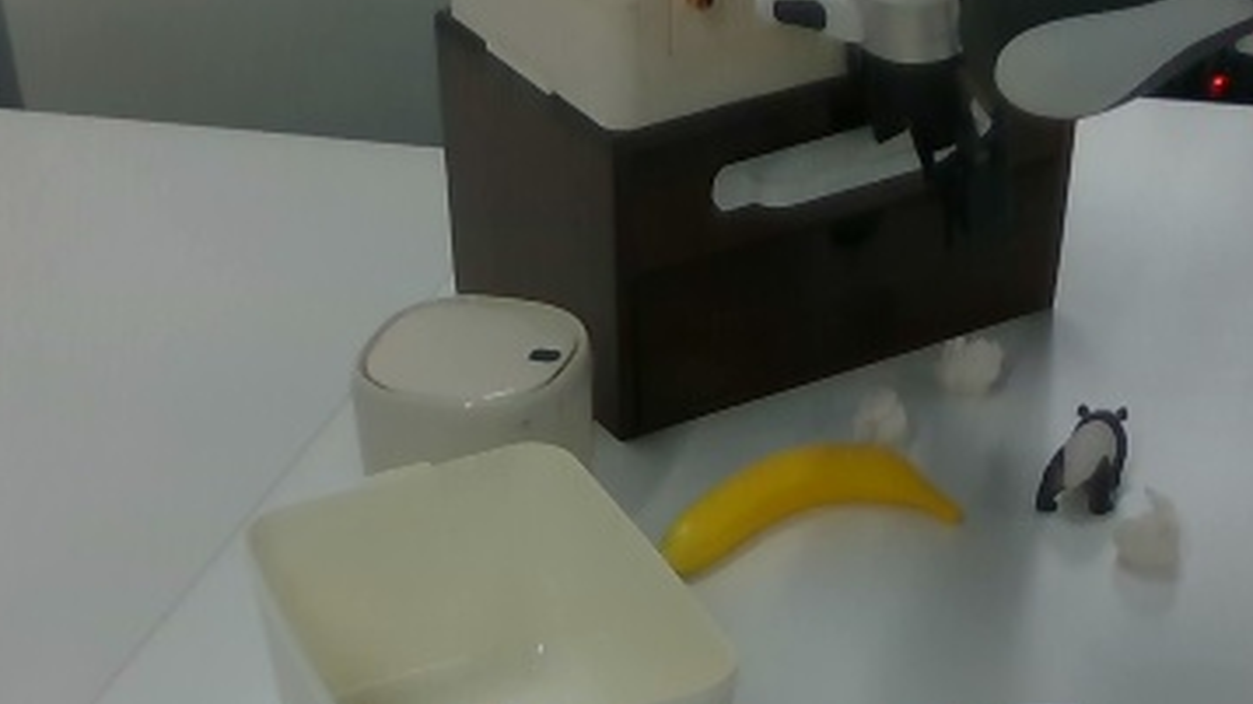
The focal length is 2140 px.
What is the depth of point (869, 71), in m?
1.20
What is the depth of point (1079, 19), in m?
0.98
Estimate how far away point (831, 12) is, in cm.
115.0
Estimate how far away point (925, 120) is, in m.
1.23
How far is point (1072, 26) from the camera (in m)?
0.98
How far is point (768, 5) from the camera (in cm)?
116.7
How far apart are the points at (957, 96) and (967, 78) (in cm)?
1.1
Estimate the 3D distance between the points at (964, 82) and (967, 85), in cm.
0.6
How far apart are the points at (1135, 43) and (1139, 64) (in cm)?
1.3
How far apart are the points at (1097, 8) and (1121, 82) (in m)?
0.04
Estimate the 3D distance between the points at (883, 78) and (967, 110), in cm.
5.6
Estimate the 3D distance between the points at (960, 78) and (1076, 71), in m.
0.18
